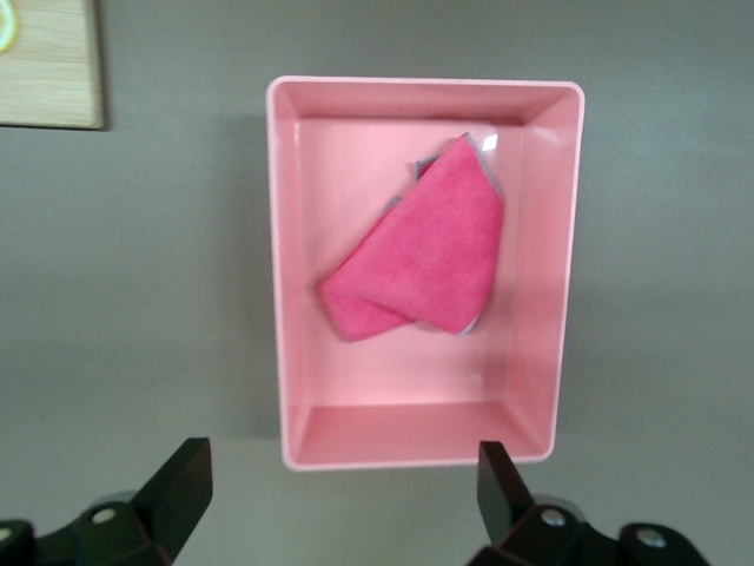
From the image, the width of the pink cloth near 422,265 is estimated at 0.136 meters.
